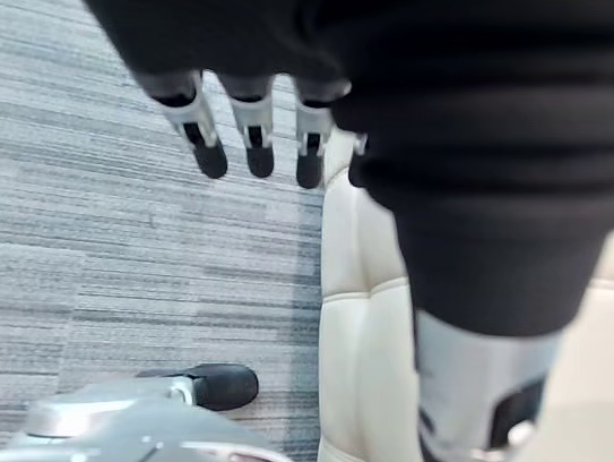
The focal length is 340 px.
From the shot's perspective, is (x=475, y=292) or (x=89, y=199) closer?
(x=475, y=292)

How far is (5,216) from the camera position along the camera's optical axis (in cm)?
50.2

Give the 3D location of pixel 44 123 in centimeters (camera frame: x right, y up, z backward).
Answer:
(-42.2, 17.1, -55.4)

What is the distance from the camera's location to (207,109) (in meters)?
0.133

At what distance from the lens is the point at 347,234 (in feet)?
1.427

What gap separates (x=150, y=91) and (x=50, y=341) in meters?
0.521

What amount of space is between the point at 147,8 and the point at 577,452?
0.345m

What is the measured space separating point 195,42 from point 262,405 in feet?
1.829

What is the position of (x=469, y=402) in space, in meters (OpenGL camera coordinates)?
(0.044, -0.047, -0.091)

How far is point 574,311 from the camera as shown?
7.9 centimetres

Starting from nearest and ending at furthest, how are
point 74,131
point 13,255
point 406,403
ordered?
point 406,403, point 13,255, point 74,131

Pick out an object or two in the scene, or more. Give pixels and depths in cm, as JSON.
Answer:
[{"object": "grey carpet", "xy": [106, 242], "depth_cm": 53.1}]

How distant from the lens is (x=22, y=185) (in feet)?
1.707

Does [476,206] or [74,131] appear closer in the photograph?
[476,206]

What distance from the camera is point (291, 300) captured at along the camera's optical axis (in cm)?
58.8

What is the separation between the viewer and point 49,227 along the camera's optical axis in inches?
20.25

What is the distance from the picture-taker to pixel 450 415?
9.7 cm

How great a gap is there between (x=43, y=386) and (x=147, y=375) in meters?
0.129
